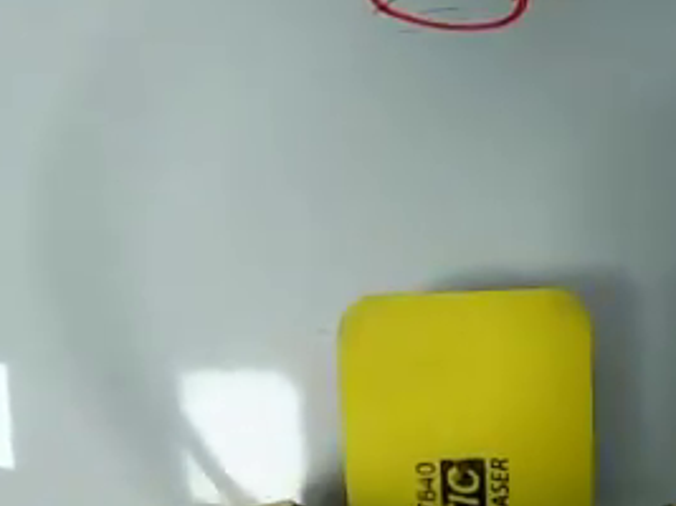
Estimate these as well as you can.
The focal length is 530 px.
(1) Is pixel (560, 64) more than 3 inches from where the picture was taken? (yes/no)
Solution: Yes.
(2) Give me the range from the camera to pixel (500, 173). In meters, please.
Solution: Roughly 0.126 meters.
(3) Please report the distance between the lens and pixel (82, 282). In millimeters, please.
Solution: Looks like 156 millimeters.
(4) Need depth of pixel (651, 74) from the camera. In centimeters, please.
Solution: I'd estimate 11.9 centimeters.
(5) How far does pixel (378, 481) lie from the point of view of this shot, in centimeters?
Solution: Pixel (378, 481) sits about 9.8 centimeters away.
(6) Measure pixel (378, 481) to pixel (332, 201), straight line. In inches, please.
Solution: Somewhere around 2.8 inches.
